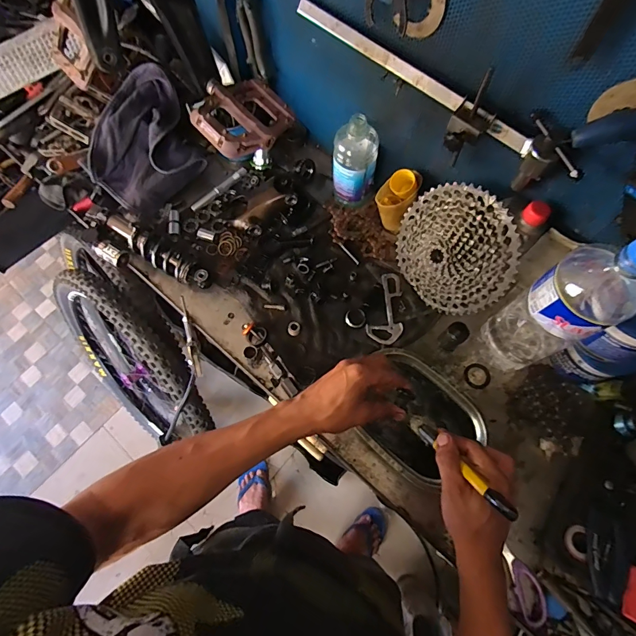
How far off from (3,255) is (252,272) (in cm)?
68.3

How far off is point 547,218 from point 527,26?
221mm

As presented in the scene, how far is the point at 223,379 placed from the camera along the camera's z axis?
1.448 m

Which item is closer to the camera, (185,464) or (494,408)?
(185,464)

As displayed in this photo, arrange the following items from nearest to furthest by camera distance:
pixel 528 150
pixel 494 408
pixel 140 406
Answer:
pixel 528 150, pixel 494 408, pixel 140 406

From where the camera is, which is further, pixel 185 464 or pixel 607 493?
pixel 607 493

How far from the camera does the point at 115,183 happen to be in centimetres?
71.3

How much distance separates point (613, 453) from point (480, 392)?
0.182 metres

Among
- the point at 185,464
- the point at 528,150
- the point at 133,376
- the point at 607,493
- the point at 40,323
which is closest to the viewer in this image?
the point at 185,464

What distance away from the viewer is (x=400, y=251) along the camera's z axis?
65.7 centimetres

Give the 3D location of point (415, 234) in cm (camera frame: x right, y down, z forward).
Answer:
(15.8, -13.5, 61.9)

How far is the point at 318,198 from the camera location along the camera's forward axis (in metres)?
0.723

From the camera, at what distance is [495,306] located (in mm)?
573

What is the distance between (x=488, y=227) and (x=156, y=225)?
563 millimetres

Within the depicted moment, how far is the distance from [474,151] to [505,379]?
0.352 meters

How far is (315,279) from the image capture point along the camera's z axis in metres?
0.666

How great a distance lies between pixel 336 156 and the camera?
63.8cm

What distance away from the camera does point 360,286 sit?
66.1 centimetres

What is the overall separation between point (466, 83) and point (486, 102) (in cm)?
3.6

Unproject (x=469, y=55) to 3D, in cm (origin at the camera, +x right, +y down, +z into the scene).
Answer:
(17.9, -30.9, 45.2)

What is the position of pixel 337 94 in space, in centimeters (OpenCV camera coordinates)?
(3.2, -36.5, 62.7)

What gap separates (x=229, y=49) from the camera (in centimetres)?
70.7

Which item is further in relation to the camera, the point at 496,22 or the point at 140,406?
the point at 140,406
